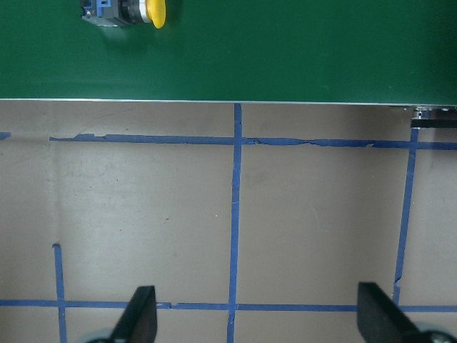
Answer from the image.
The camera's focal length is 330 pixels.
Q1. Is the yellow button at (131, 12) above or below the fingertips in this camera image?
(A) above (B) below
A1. A

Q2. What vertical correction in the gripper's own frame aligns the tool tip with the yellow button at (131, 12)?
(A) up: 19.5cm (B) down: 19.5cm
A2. A

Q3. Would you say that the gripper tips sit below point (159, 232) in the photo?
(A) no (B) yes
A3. B

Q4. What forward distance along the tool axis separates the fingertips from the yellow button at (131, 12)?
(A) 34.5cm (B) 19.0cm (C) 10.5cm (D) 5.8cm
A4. B

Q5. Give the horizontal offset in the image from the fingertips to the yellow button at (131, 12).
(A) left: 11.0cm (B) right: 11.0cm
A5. A

